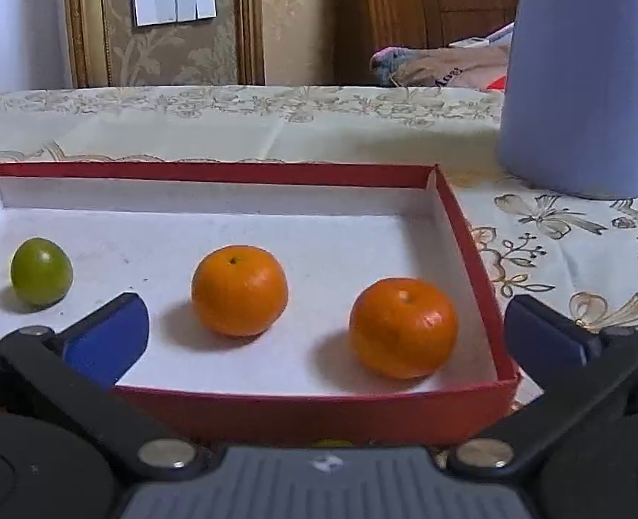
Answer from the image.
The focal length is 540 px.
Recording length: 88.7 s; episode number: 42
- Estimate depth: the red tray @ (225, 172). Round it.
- About 34 cm.
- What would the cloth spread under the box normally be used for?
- Covering and protecting a table
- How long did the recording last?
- The recording lasted 88.7 seconds.
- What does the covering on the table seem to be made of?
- Patterned fabric
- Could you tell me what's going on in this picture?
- A gripper with blue pads reaches toward a shallow red-edged box holding two orange citrus fruits and a small green fruit, on a table with a patterned cloth.
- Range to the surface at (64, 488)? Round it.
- About 5 cm.
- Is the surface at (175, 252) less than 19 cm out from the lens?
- No.
